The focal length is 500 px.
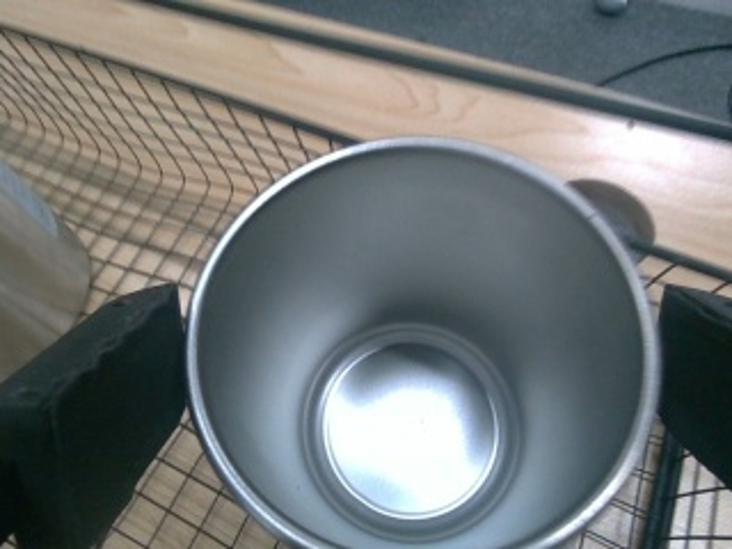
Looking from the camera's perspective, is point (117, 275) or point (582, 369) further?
point (117, 275)

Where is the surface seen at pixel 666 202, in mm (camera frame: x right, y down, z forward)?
(137, -33, 223)

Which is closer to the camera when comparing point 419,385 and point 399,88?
point 419,385

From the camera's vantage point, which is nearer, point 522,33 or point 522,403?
point 522,403

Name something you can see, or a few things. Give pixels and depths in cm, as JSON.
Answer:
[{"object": "steel cup", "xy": [408, 431], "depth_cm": 11.5}]

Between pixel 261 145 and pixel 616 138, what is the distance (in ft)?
0.584

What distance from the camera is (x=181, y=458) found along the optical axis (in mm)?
184

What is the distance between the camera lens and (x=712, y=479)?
0.168m

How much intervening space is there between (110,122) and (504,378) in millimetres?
259

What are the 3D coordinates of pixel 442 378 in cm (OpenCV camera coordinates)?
(1.9, 2.5, 12.2)

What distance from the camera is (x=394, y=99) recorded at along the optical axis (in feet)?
0.880

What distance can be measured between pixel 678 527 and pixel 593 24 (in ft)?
4.609

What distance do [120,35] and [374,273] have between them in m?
0.295

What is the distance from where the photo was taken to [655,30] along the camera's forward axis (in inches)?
48.58

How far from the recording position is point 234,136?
264 millimetres

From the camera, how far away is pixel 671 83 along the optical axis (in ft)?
3.778

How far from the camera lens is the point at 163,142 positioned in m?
0.264

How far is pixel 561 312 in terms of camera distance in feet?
0.319
